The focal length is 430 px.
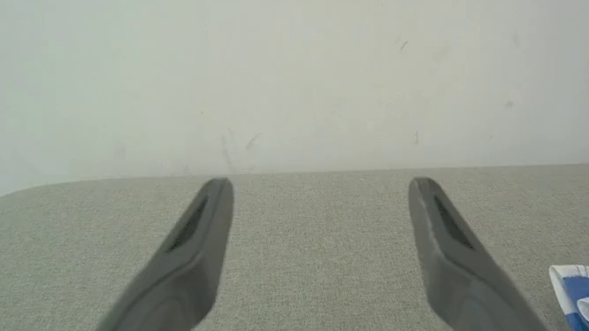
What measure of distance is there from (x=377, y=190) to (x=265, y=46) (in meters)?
0.242

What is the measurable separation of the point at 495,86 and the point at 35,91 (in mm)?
604

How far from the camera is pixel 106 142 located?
0.616m

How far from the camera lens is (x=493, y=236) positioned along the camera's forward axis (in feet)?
1.115

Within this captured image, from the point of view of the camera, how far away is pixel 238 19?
1.765ft

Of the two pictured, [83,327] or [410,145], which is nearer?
[83,327]

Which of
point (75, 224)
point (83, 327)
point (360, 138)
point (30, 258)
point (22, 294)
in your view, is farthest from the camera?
point (360, 138)

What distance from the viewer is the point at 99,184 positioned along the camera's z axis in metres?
0.509

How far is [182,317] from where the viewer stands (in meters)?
0.080

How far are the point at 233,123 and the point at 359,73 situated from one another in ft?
0.599

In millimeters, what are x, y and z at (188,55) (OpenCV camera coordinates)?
(-132, -139, 559)

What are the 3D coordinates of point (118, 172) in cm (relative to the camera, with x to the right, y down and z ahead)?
(-24.6, 0.9, 63.7)

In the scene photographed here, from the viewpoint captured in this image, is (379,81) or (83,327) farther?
(379,81)

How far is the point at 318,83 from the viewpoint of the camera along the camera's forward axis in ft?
1.866

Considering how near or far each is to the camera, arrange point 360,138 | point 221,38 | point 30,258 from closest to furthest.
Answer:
point 30,258
point 221,38
point 360,138

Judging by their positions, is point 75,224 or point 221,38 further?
point 221,38

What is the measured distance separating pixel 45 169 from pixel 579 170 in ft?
2.264

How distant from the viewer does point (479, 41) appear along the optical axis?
0.535m

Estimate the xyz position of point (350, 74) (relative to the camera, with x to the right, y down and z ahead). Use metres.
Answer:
(0.073, -0.119, 0.561)

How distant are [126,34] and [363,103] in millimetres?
308

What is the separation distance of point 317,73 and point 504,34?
0.809 ft

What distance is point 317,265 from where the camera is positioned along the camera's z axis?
12.81 inches

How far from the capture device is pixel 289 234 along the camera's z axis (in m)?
0.366
